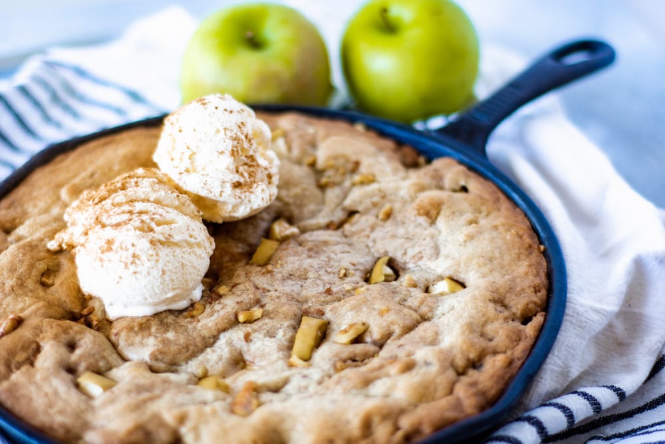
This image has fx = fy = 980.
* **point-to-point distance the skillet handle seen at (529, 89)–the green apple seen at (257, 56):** 15 cm
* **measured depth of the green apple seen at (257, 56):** 54 cm
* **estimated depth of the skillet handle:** 53 cm
